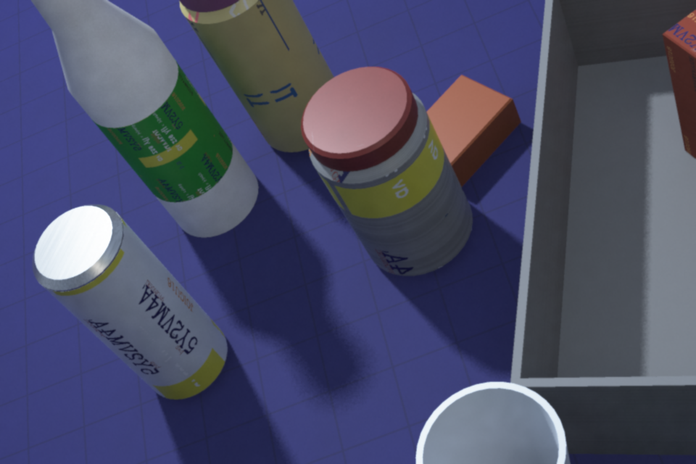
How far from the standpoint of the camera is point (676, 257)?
1.977 ft

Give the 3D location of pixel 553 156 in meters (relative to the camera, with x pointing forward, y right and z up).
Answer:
(0.614, 0.112, 0.041)

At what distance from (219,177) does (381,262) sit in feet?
0.400

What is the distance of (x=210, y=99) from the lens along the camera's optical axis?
80.9 centimetres

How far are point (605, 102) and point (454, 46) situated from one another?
0.121 m

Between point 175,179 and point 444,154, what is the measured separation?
0.564 feet

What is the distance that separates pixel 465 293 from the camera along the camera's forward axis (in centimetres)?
64.0

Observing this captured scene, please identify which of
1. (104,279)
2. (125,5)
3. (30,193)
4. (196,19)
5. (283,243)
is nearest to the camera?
(104,279)

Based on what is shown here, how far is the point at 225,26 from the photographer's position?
2.132ft

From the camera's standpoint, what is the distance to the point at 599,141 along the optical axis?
2.175ft

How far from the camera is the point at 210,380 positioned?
2.164 ft

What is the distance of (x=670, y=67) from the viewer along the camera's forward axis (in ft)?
1.907

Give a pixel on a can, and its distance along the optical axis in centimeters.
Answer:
(130, 301), 58.8 centimeters

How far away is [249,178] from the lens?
732 millimetres

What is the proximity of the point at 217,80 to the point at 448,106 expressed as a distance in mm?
203

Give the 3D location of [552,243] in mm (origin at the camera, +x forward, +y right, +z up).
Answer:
(596, 108, -6)

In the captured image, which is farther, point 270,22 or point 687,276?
point 270,22

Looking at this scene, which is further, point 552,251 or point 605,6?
point 605,6
